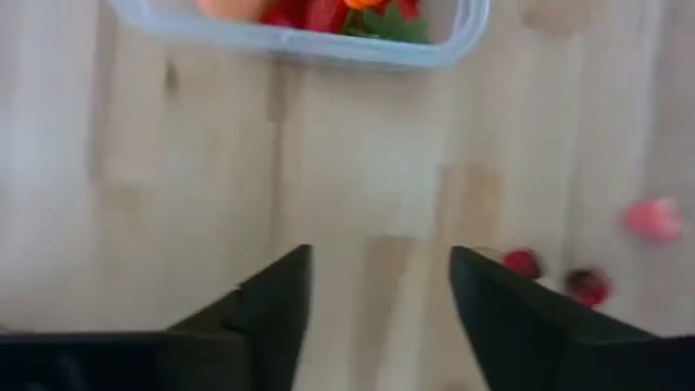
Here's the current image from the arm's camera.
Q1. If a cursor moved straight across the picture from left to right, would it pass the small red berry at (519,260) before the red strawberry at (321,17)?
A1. no

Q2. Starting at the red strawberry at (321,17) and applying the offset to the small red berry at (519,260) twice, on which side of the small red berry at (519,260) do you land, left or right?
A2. right

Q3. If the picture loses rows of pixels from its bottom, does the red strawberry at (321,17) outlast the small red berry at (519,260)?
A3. yes

